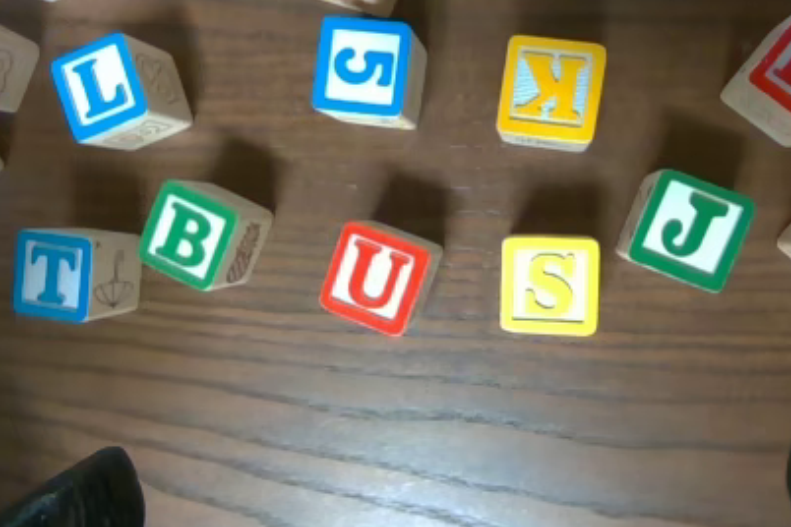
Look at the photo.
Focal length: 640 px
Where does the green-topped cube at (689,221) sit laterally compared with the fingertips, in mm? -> Right: 73 mm
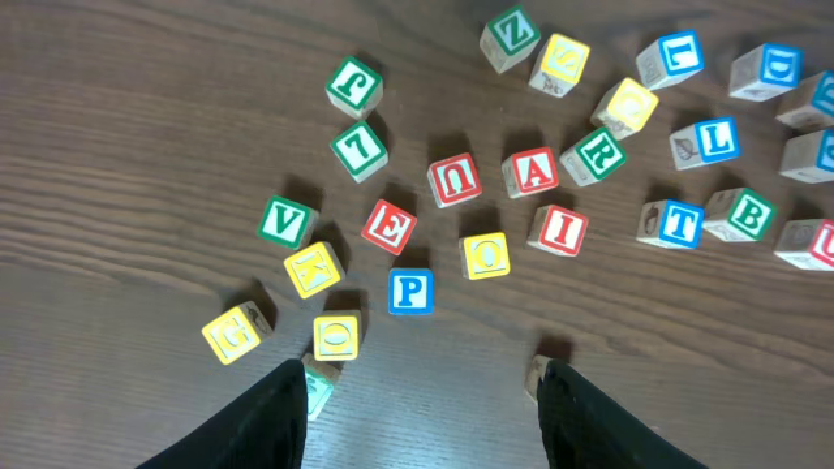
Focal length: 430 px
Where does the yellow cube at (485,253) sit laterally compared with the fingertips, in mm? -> Right: 46 mm
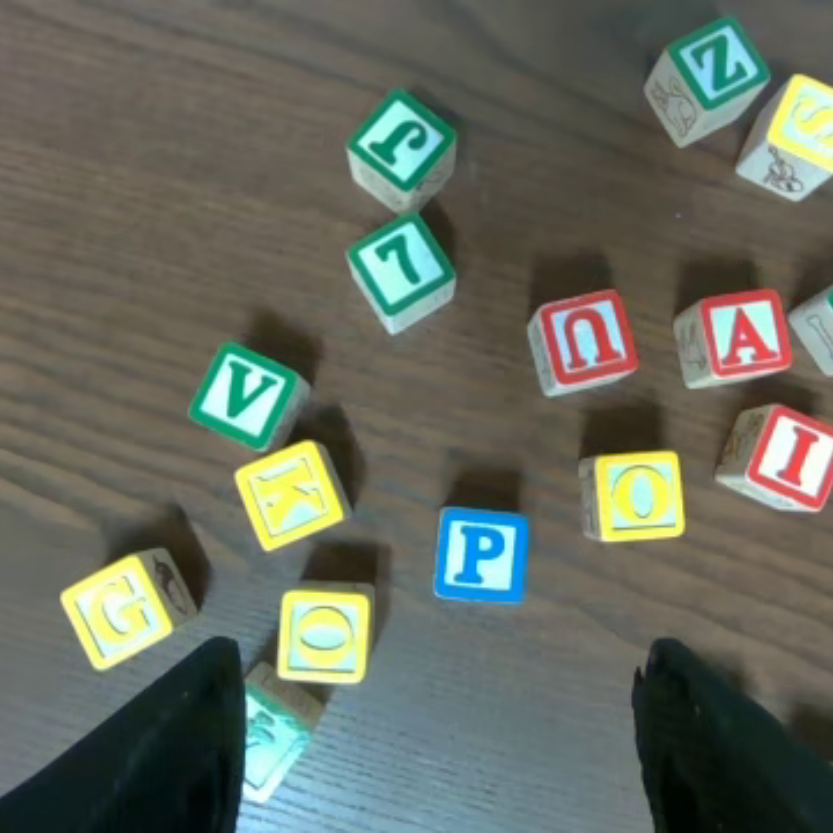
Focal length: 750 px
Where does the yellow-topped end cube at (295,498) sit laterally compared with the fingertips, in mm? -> Left: 47 mm
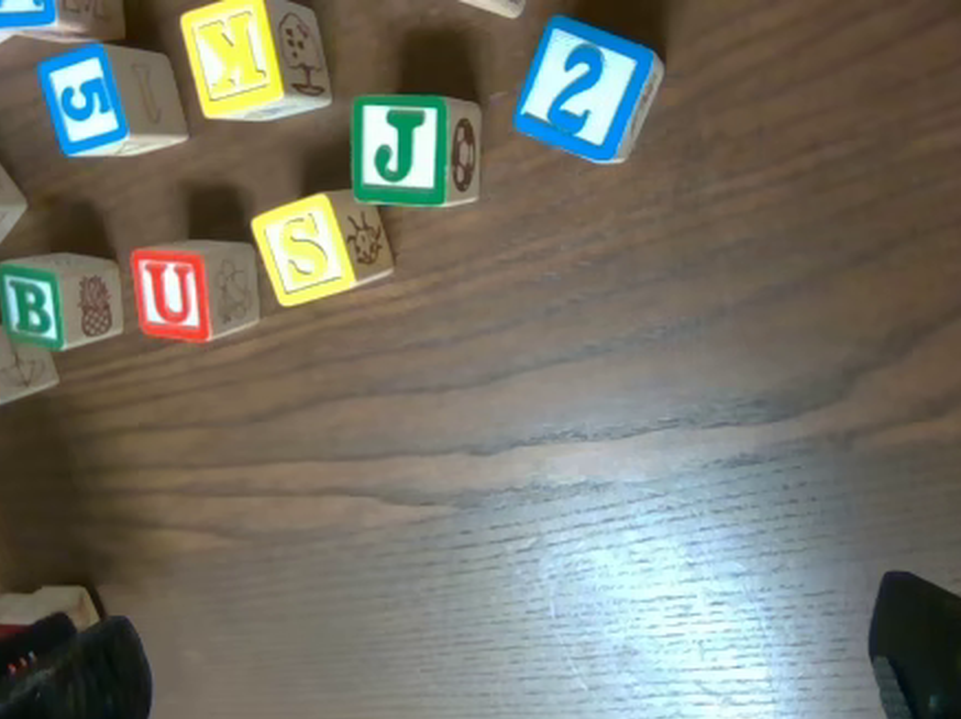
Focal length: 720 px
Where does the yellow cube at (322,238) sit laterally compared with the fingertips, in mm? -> Left: 51 mm
